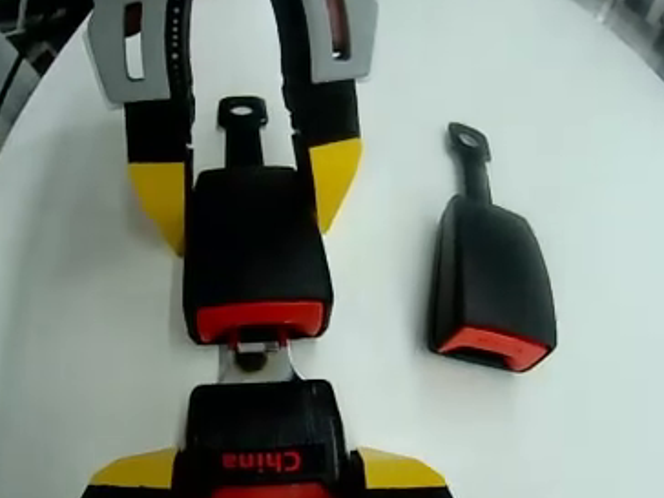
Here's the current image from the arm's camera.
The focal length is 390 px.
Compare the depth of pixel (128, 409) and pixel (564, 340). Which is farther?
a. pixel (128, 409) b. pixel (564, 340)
b
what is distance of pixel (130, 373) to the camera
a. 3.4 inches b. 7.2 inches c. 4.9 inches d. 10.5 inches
c
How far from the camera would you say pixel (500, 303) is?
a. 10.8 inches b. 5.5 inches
b
